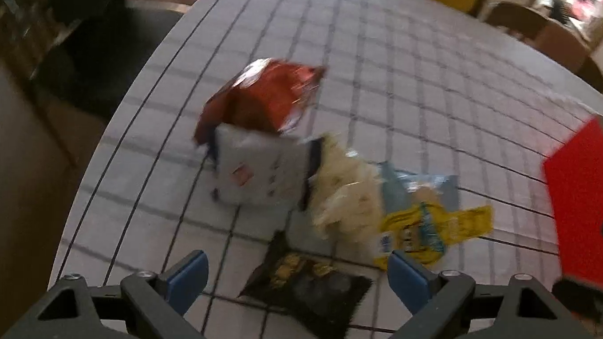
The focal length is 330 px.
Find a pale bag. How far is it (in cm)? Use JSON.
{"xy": [346, 195], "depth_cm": 21.3}
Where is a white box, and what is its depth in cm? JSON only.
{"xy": [253, 169], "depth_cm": 22.4}
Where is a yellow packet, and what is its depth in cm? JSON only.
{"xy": [431, 231], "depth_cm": 24.7}
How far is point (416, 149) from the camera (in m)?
0.32
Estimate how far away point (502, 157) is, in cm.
33.9
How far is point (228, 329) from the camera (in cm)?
20.3
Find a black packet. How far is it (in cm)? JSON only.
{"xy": [306, 289], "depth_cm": 19.8}
